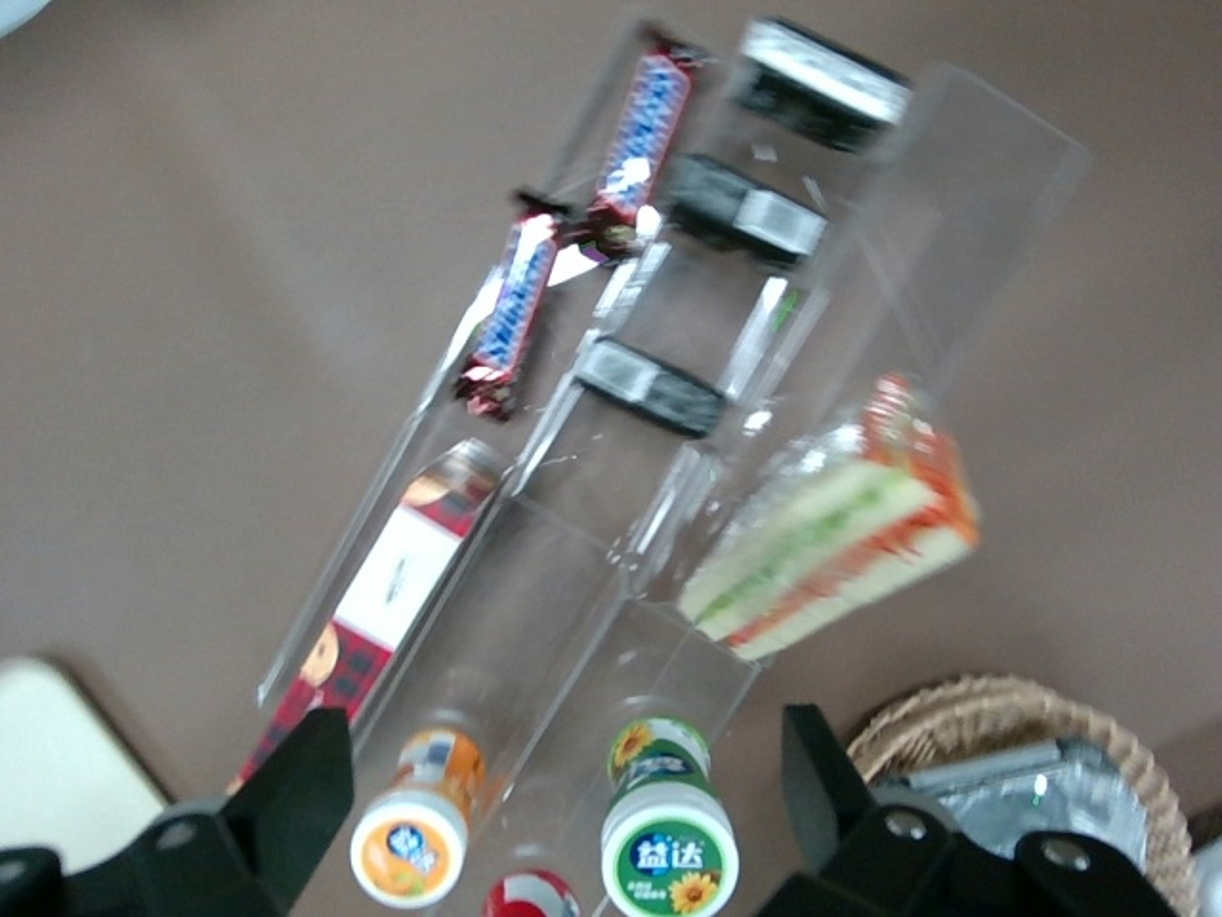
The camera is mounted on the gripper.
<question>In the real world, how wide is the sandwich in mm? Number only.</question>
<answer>69</answer>
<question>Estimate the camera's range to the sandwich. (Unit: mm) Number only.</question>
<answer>275</answer>
